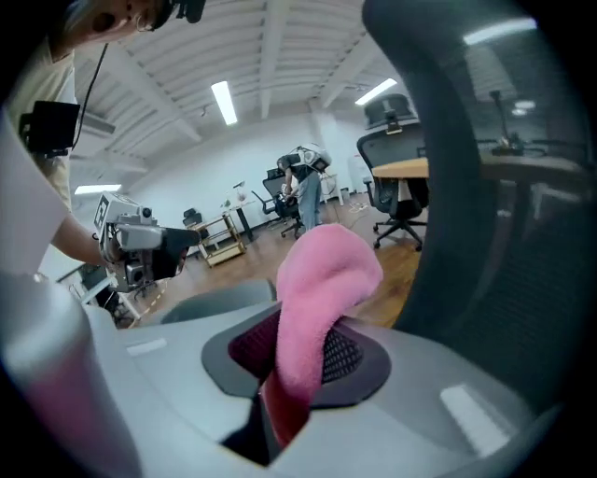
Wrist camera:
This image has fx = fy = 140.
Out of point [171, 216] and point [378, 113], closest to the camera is point [378, 113].
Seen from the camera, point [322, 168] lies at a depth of 1.54 m.
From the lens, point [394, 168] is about 0.30 m away.
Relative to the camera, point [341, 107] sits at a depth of 3.15 m.
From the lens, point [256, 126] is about 2.79 m away.
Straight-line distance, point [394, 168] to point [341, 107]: 4.62 m.
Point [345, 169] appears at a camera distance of 3.59 m.
